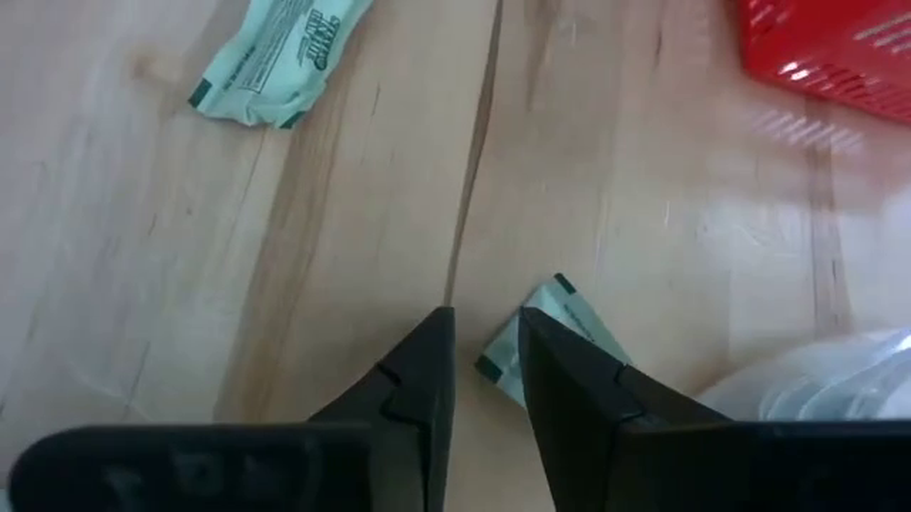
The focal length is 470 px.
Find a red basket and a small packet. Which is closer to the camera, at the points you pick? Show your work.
Red basket: pixel (823, 47), depth ~ 13.5 cm
Small packet: pixel (261, 86), depth ~ 10.5 cm
Depths: 10.5 < 13.5
Closer: small packet
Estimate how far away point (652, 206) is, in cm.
13.6
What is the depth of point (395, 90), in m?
0.119
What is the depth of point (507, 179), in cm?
12.4
